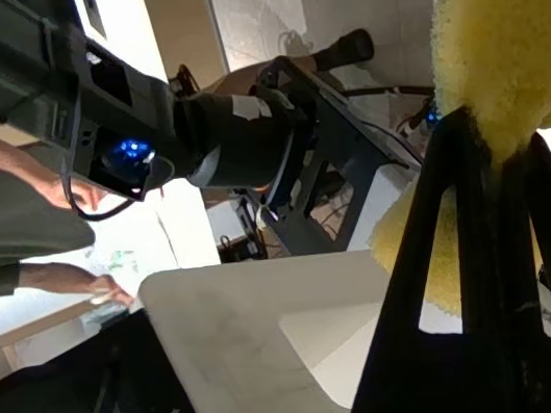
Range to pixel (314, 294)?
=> Approx. 33 centimetres.
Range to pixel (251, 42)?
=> Approx. 321 centimetres.
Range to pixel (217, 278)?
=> Approx. 32 centimetres.
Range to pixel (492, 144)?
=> Approx. 11 centimetres.
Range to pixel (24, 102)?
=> Approx. 48 centimetres.
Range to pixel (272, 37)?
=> Approx. 299 centimetres.
